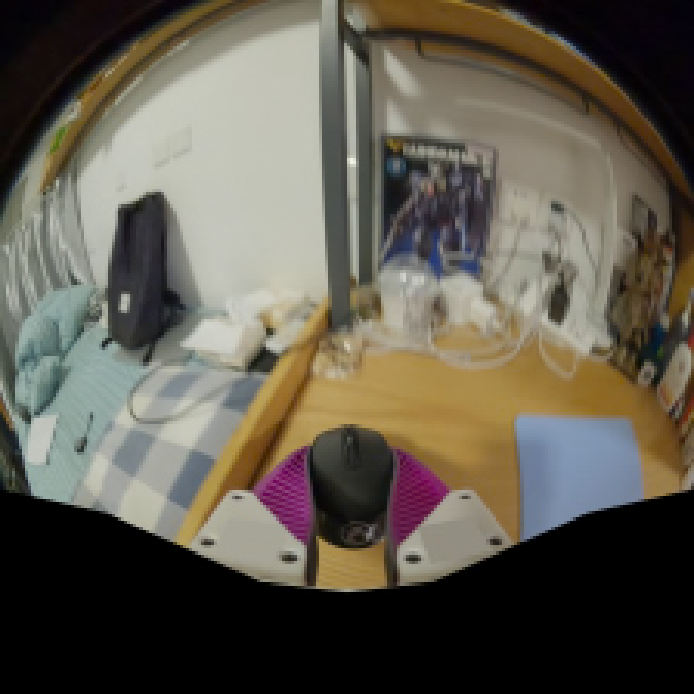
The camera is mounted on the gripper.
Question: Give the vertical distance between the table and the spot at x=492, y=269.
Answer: 5.5 cm

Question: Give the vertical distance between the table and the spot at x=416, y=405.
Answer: 0.0 cm

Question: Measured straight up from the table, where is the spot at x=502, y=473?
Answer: 0.0 cm

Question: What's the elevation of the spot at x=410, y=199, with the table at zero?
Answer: 18.9 cm

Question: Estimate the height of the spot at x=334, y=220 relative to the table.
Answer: 17.8 cm

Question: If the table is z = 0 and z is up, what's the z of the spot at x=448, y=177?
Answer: 23.5 cm

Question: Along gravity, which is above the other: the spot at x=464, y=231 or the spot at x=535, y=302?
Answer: the spot at x=464, y=231

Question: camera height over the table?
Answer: 25.6 cm

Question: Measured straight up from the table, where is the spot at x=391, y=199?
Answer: 18.6 cm

